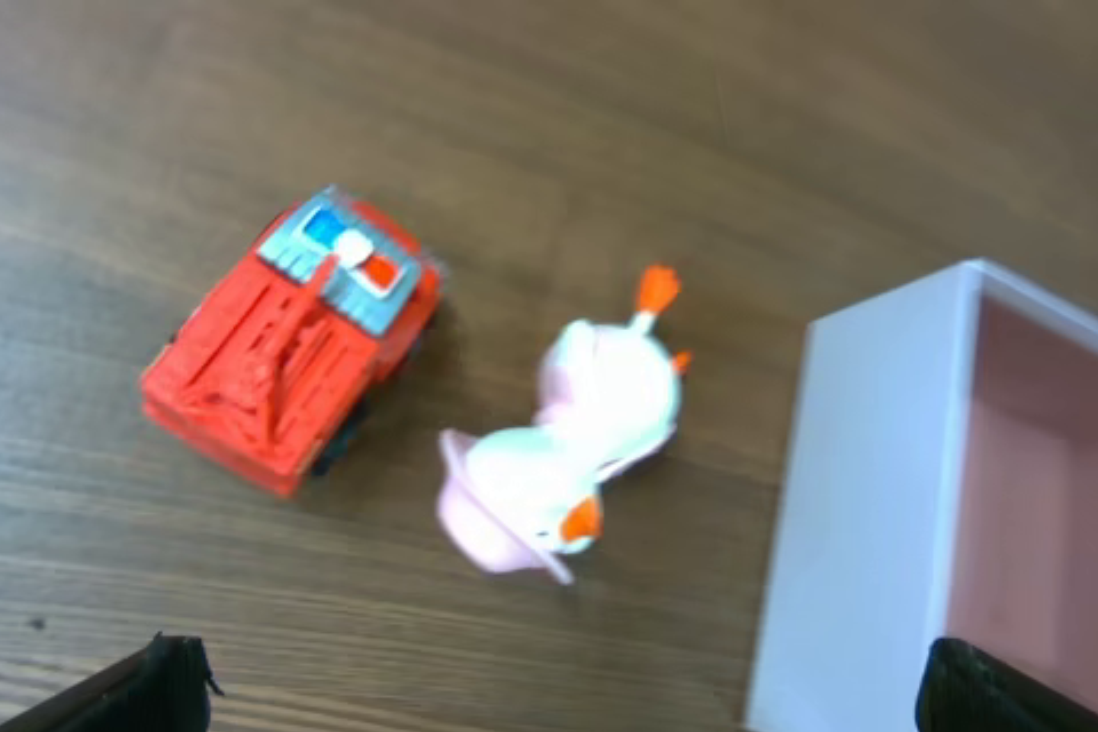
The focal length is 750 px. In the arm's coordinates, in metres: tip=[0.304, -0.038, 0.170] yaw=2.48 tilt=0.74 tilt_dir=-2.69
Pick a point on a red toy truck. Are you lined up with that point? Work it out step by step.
Red toy truck: at (300, 332)
Going straight down, the gripper lands at: (372, 601)
Offset right in the picture: about -0.032 m
Offset up in the picture: about 0.074 m
Picture right, in the arm's axes = (cos(yaw), sin(yaw)) = (cos(2.48), sin(2.48)) = (-0.789, 0.614)
Picture up, in the arm's axes = (-sin(yaw), cos(yaw)) = (-0.614, -0.789)
Move = offset right * picture right + offset up * picture up = -0.032 * (-0.789, 0.614) + 0.074 * (-0.614, -0.789) = (-0.020, -0.078) m
New position = tip + move = (0.304, -0.038) + (-0.020, -0.078) = (0.284, -0.116) m
Distance to move = sqrt((-0.020)^2 + (-0.078)^2) = 0.081 m
Lined up (within 0.02 m)? 0.081 >= 0.02, so no
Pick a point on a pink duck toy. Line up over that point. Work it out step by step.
Pink duck toy: at (518, 506)
Going straight down, the gripper lands at: (372, 601)
Offset right in the picture: about 0.038 m
Offset up in the picture: about 0.032 m
Picture right, in the arm's axes = (cos(yaw), sin(yaw)) = (cos(2.48), sin(2.48)) = (-0.789, 0.614)
Picture up, in the arm's axes = (-sin(yaw), cos(yaw)) = (-0.614, -0.789)
Move = offset right * picture right + offset up * picture up = 0.038 * (-0.789, 0.614) + 0.032 * (-0.614, -0.789) = (-0.050, -0.002) m
New position = tip + move = (0.304, -0.038) + (-0.050, -0.002) = (0.254, -0.040) m
Distance to move = sqrt((-0.050)^2 + (-0.002)^2) = 0.050 m
Lined up already (within 0.02 m)? 0.050 >= 0.02, so no
